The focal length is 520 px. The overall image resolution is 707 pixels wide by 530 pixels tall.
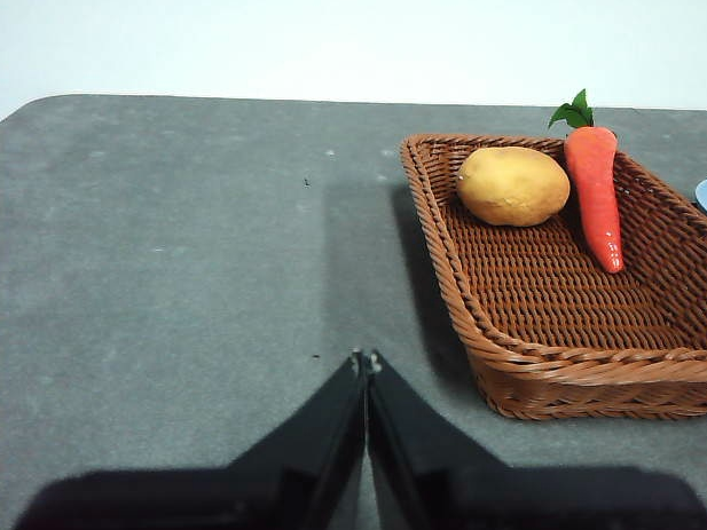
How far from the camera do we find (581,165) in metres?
0.408

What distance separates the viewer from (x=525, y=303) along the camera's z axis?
0.338m

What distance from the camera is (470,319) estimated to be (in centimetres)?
25.7

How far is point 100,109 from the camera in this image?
643 millimetres

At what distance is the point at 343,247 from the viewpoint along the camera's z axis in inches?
15.70

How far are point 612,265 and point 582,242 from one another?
4.6 cm

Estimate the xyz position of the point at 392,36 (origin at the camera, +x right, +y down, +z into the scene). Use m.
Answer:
(0.051, -0.302, 0.684)

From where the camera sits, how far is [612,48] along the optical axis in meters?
0.724

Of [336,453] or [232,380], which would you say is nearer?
[336,453]

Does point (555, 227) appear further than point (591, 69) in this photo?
No

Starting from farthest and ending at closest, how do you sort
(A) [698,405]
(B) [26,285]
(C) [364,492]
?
(B) [26,285] → (A) [698,405] → (C) [364,492]

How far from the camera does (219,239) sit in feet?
1.306

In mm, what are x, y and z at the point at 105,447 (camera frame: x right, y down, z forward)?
(-113, 83, 242)

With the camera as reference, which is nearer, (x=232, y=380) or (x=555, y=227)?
(x=232, y=380)

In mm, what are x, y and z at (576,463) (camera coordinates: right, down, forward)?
(107, 95, 249)

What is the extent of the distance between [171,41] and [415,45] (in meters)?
0.312

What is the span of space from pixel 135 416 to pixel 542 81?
0.700 meters

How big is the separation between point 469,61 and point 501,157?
1.241 feet

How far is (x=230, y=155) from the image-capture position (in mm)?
538

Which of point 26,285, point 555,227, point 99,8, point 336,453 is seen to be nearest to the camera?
point 336,453

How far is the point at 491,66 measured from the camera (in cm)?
72.2

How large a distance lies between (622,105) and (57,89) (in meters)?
0.788

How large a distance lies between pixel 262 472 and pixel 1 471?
9.20 inches
